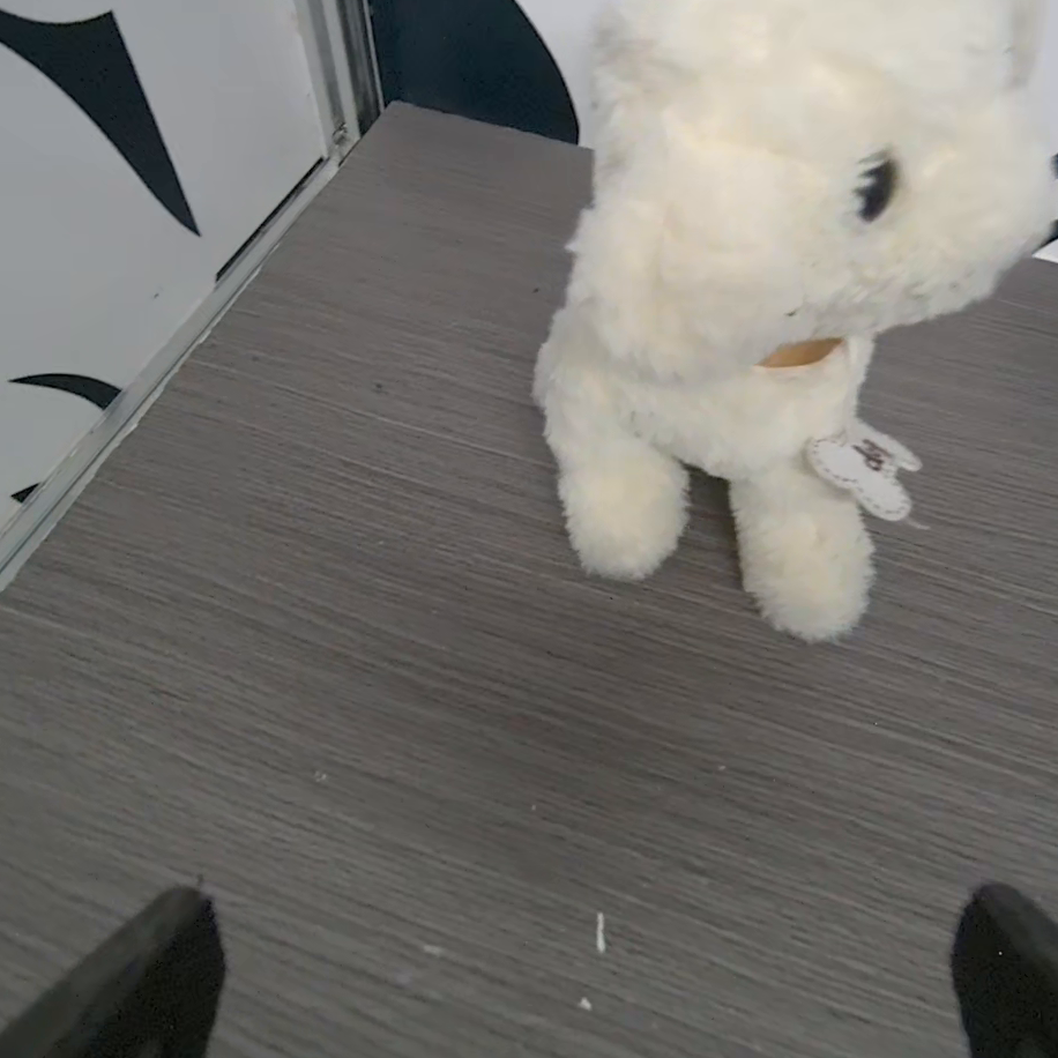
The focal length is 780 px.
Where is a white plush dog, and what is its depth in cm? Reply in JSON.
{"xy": [824, 157], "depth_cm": 15.7}
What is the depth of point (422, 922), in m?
0.236
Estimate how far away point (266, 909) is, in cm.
23.6
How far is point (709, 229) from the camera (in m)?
0.160
